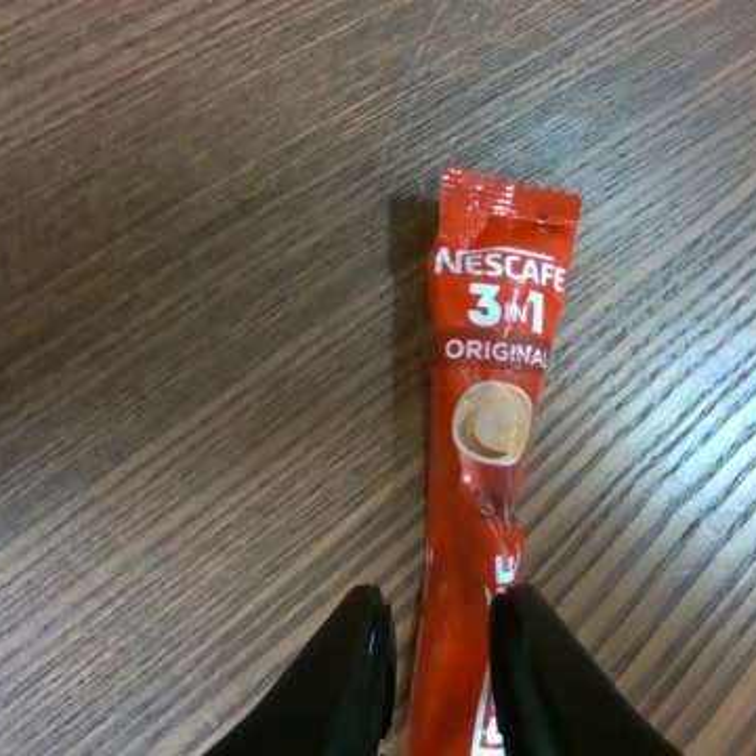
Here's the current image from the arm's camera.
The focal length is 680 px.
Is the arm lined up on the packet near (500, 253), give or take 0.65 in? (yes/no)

No.

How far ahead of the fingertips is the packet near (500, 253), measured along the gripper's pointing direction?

Approximately 6.3 cm.

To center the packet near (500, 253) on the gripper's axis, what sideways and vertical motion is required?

Right 1.1 cm and up 3.5 cm.

